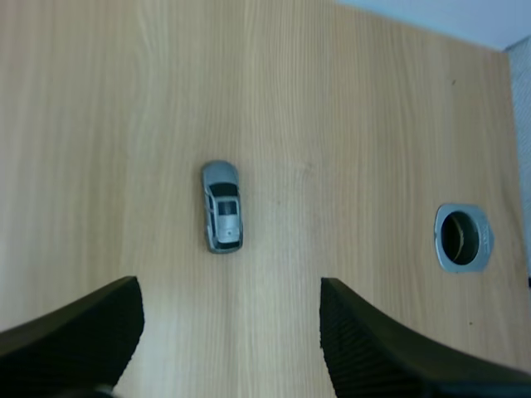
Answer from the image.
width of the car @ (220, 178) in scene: 2.5 cm.
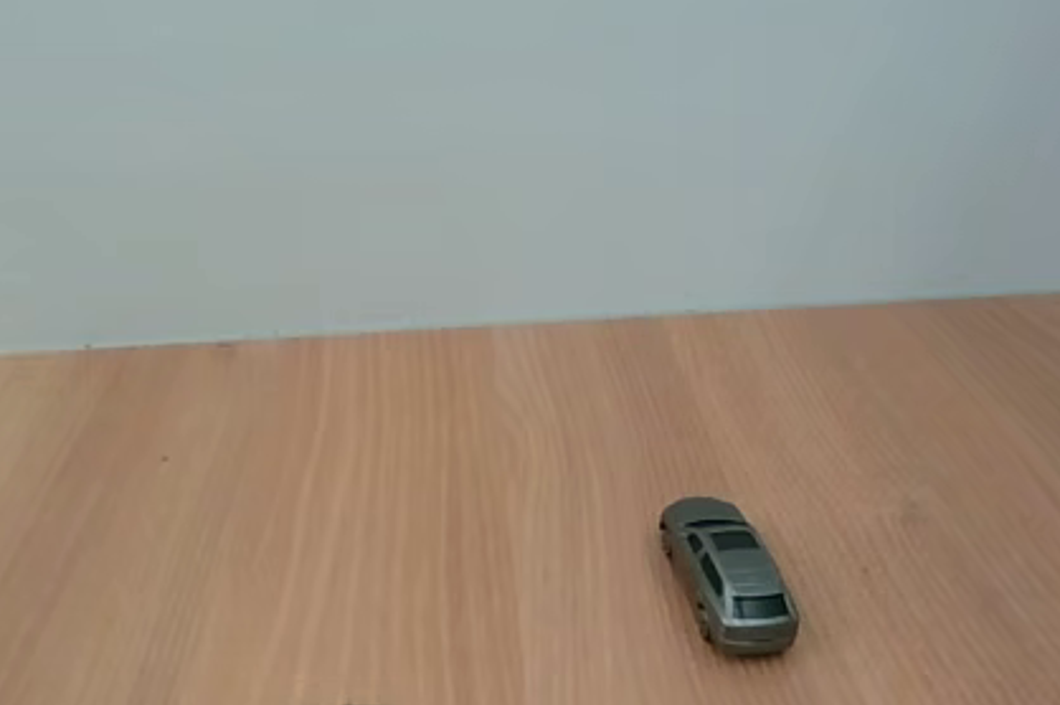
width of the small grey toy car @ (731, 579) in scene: 2.7 cm.
